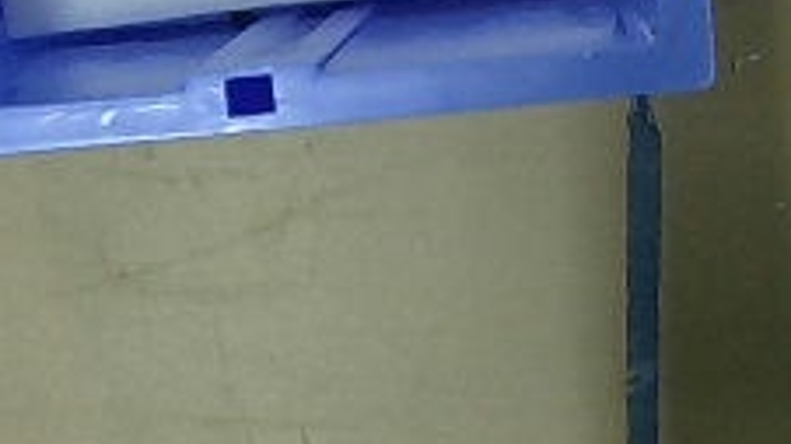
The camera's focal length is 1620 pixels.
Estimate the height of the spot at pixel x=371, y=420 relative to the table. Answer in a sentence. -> Its height is 0.0 cm.
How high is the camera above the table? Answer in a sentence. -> It's 48.7 cm up.
